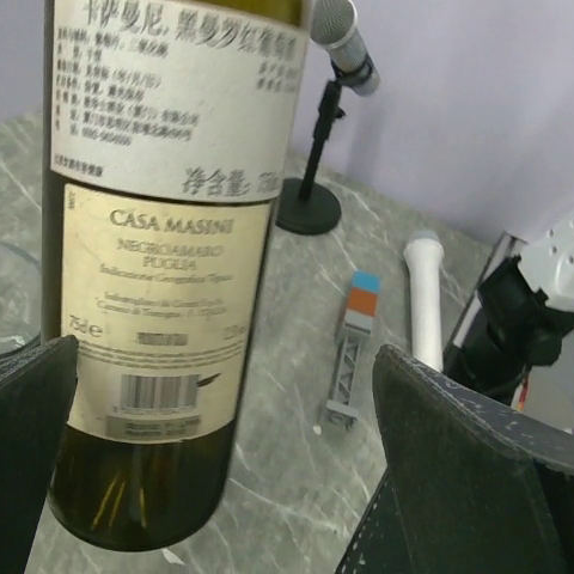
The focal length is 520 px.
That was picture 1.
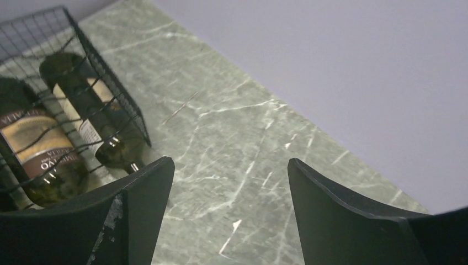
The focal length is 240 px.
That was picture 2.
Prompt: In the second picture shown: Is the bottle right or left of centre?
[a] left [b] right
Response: [a]

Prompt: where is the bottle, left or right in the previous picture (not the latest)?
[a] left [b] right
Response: [a]

